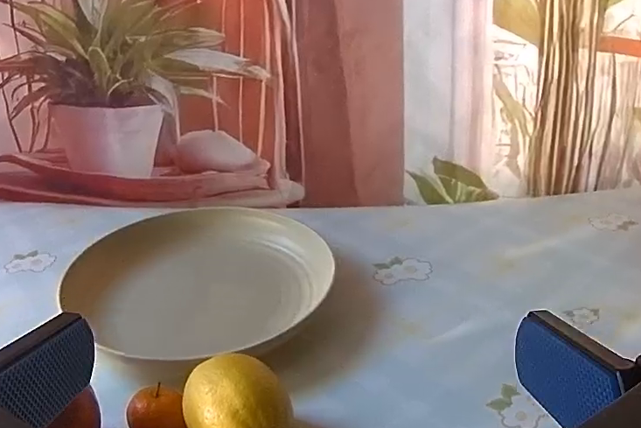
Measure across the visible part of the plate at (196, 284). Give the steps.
Real size ≈ 19.2 cm
Edges: (60, 305), (333, 263)
Size in pixels = √((333 − 60)² + (305 − 263)²) = 276 px
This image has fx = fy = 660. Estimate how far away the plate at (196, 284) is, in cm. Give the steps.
Depth = focal length × real size / size in pixels = 660 × 19.2 / 276 = 45.9 cm
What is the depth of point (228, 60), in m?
0.664
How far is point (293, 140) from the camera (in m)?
0.698
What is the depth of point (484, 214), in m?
0.560
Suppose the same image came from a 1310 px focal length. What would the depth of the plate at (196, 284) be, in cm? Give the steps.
Depth = focal length × real size / size in pixels = 1310 × 19.2 / 276 = 91.1 cm
